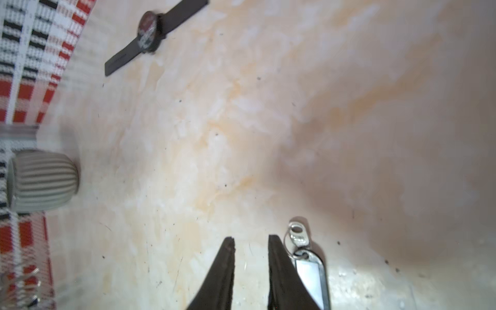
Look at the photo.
A vertical partition drawn in the image halfway between the long black wristwatch at 155,25 and the grey ribbed ceramic cup at 55,170 splits the picture in two. Which part holds the grey ribbed ceramic cup at 55,170: right or left?
Answer: Left.
With equal real widths, which would appear narrower in the image: the long black wristwatch at 155,25 or the grey ribbed ceramic cup at 55,170?
Answer: The grey ribbed ceramic cup.
If this picture were projected onto a screen, which side would the long black wristwatch at 155,25 be on for the audience in front: left or right?
Answer: Left.
